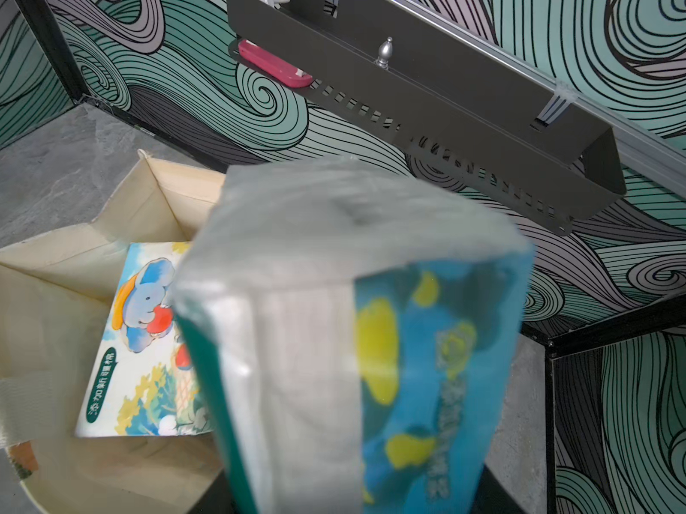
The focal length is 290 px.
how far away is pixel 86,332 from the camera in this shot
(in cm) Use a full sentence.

Along the camera's viewing axis, pixel 86,332 is 25 centimeters out.

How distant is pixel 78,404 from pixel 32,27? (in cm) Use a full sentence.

The distance from pixel 32,27 to pixel 78,404 is 68 centimeters.

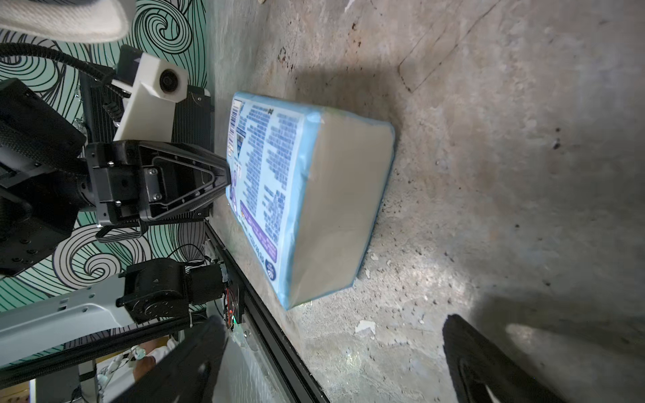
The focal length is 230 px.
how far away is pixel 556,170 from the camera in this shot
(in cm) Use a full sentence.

Along the camera's viewing axis, pixel 556,170 is 8 centimeters out.

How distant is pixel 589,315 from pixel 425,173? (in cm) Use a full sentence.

The distance from pixel 425,173 to pixel 589,315 is 7 centimeters.

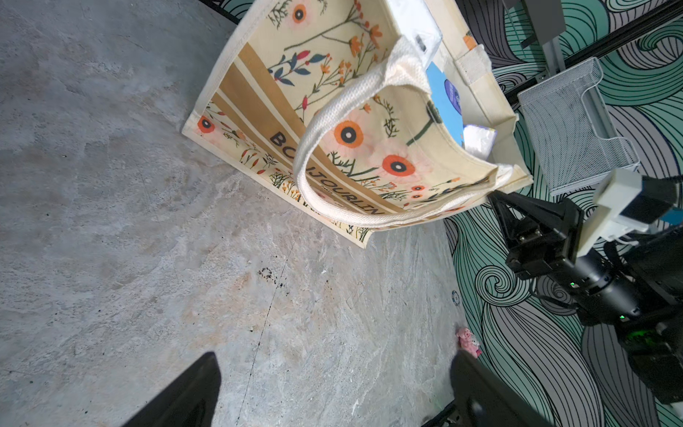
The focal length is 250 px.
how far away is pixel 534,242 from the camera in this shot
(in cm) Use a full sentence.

Along the camera's viewing axis, pixel 534,242 is 33 centimeters out.

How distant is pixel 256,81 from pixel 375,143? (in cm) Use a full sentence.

The distance from pixel 375,143 to pixel 256,81 is 12 centimeters.

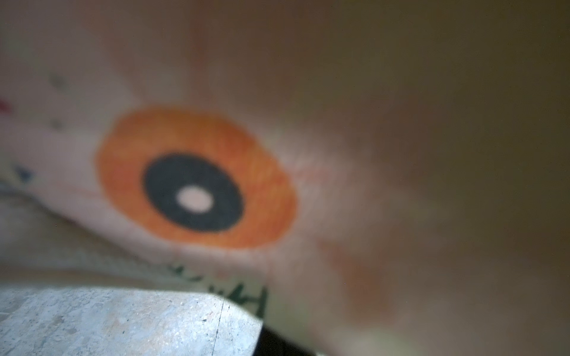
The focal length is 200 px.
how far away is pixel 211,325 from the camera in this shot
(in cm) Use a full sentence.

Along the camera's viewing axis, pixel 211,325 is 21 centimeters out.

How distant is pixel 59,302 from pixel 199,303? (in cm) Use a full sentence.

The distance from pixel 199,303 to pixel 59,302 is 11 centimeters.

